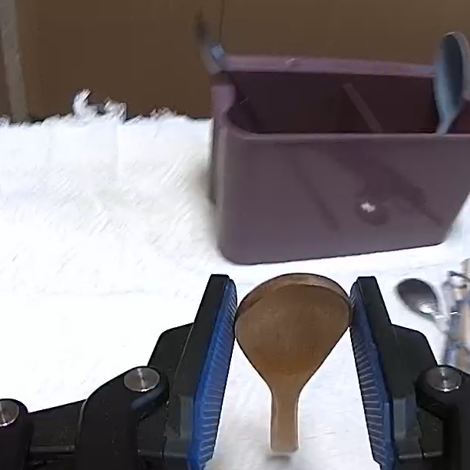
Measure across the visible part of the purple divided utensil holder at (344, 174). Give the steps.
Physical span ~ 13.4 cm
Edges: (356, 253), (360, 61)
Apparent span = sqrt((360 - 356)**2 + (253 - 61)**2) = 192 px
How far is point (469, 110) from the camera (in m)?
0.326
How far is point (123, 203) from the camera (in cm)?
32.6
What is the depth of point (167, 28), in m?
0.861
